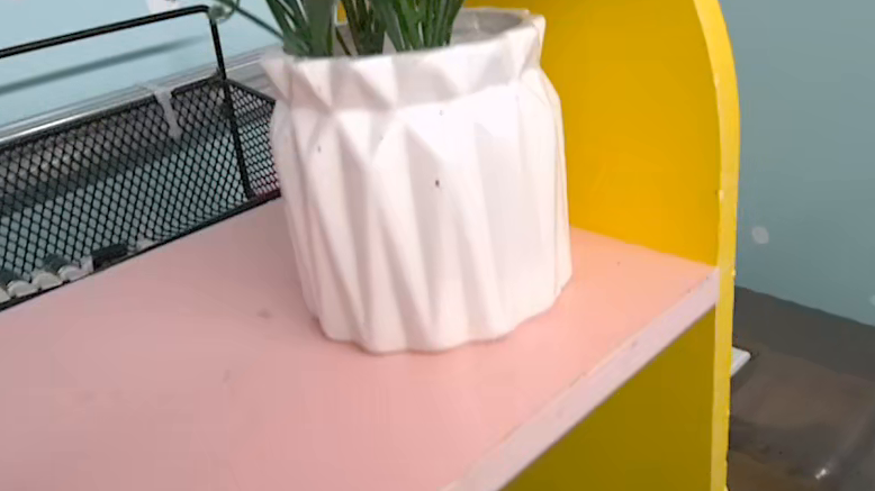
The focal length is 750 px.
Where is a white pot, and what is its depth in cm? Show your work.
Location: (417, 145)
Edges: (400, 53), (459, 343)
Span in the image = sqrt((459 - 400)^2 + (343 - 53)^2) = 296 px
Real span: about 7.7 cm
Depth = focal length * real span / span in the image = 750 * 7.7 / 296 = 19.5 cm
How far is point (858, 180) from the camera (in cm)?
55.6
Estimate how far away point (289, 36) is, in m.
0.19
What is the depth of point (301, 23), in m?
0.19
